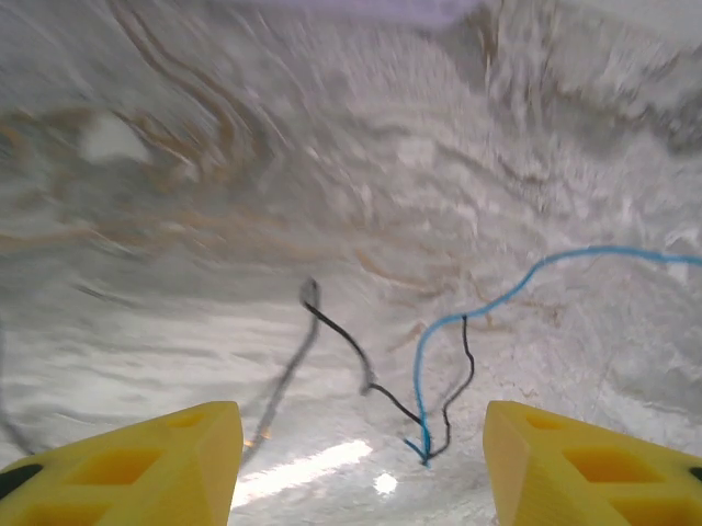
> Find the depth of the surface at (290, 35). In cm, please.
19 centimetres
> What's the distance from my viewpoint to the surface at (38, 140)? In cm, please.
15 centimetres
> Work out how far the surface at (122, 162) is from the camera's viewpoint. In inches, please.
6 inches
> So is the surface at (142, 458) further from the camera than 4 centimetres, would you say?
yes
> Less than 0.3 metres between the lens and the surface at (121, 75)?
yes
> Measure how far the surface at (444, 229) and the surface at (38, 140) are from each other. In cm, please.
17 centimetres
